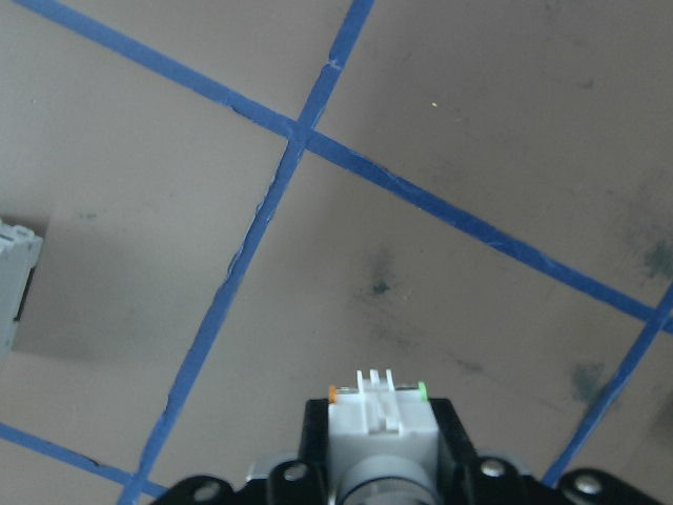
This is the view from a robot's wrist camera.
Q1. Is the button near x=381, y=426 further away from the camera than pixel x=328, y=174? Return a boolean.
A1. false

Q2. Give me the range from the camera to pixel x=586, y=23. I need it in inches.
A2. 10.1 inches or so.

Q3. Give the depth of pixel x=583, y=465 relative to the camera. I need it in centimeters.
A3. 31.8 centimeters or so.

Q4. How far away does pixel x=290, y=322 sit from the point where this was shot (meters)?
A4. Around 0.285 meters.

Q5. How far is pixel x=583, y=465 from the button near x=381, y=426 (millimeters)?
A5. About 257 millimeters apart.

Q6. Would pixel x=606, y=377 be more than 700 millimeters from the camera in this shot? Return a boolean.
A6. false

